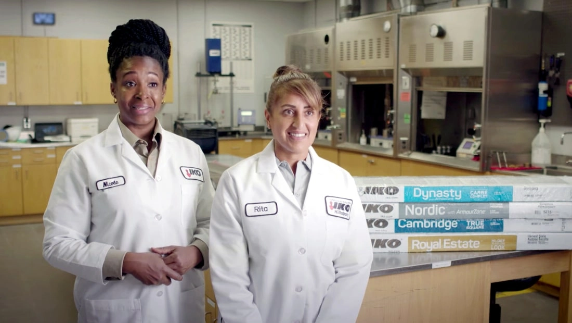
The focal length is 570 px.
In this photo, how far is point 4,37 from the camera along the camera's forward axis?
21.9ft

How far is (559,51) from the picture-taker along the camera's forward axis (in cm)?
487

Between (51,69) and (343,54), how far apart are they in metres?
3.53

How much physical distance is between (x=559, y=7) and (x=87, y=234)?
15.0ft

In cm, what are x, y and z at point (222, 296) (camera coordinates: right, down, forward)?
(-19, 40, 171)

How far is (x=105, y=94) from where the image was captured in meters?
7.23

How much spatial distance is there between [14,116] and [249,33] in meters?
3.42

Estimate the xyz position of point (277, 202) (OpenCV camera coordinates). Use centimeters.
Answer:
(-3, 13, 176)

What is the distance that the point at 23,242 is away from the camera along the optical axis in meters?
6.00

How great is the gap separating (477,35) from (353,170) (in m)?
2.23

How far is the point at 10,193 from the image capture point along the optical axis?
21.8 ft

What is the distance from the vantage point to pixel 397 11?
6.42m

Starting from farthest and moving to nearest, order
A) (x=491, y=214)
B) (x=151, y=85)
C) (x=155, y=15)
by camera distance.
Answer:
1. (x=155, y=15)
2. (x=491, y=214)
3. (x=151, y=85)

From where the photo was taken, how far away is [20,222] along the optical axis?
6.88 metres

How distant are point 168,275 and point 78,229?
29 cm

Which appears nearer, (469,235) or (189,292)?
(189,292)

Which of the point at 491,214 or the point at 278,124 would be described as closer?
the point at 278,124

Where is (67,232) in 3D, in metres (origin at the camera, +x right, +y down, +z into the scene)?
(-0.63, 0.20, 1.63)

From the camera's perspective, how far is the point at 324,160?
1896 mm

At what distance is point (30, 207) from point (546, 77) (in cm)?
575

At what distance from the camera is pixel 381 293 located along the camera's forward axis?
2.18m

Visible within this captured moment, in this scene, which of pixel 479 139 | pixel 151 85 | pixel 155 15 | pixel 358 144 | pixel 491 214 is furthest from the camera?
pixel 155 15

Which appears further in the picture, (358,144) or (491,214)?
(358,144)
